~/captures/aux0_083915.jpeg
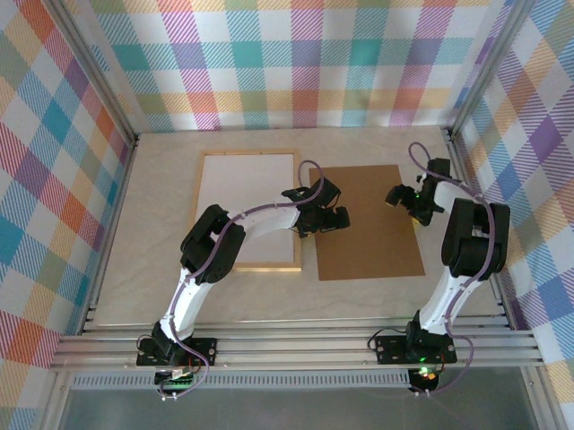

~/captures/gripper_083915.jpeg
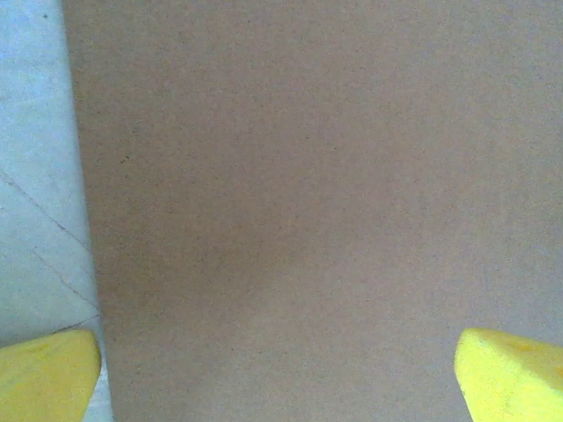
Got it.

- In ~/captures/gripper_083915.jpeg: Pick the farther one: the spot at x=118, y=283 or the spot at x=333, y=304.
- the spot at x=333, y=304
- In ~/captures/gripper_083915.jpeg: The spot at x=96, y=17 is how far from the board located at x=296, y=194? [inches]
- 2.6 inches
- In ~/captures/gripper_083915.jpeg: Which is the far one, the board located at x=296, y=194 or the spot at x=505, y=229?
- the spot at x=505, y=229
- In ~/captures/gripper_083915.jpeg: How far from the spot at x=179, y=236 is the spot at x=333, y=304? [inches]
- 2.3 inches
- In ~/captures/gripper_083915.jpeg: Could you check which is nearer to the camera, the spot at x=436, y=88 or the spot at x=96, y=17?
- the spot at x=96, y=17
